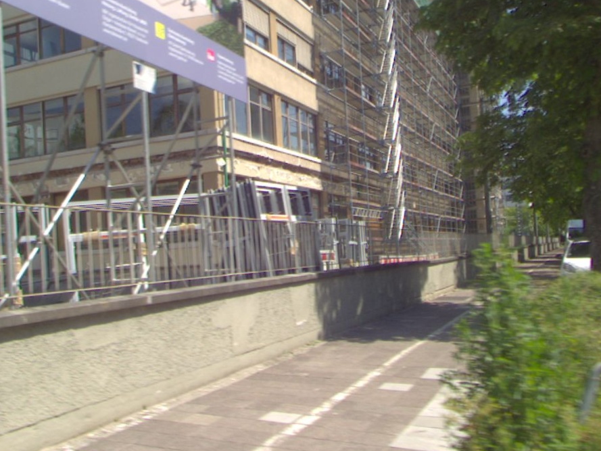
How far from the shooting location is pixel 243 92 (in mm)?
9318

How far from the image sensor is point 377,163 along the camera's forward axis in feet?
157

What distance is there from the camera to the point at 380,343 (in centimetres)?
969

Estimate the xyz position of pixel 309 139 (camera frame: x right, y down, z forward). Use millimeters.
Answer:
(452, -4438, 35838)

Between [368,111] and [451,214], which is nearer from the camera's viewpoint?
[368,111]

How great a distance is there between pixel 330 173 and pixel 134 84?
103ft

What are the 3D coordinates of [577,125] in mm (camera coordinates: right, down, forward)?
(5208, -1815, 12919)

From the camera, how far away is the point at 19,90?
2997 cm

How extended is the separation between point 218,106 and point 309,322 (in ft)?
59.7

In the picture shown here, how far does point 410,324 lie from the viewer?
39.9ft

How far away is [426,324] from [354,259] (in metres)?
1.69

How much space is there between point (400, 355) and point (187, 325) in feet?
10.9

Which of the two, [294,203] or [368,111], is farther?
[368,111]

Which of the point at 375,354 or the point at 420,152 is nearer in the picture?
the point at 375,354

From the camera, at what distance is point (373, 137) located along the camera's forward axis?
153ft

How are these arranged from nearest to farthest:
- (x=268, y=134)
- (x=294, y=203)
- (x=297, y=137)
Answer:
(x=294, y=203) < (x=268, y=134) < (x=297, y=137)

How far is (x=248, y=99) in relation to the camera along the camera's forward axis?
9392 millimetres

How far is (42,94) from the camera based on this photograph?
29464 millimetres

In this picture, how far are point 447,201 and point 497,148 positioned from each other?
42157 mm

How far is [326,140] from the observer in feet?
142

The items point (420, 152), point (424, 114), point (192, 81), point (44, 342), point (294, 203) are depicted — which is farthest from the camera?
point (420, 152)

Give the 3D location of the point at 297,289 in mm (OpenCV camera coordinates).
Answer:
(-61, 847, 9144)

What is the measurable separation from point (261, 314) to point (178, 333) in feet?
6.05
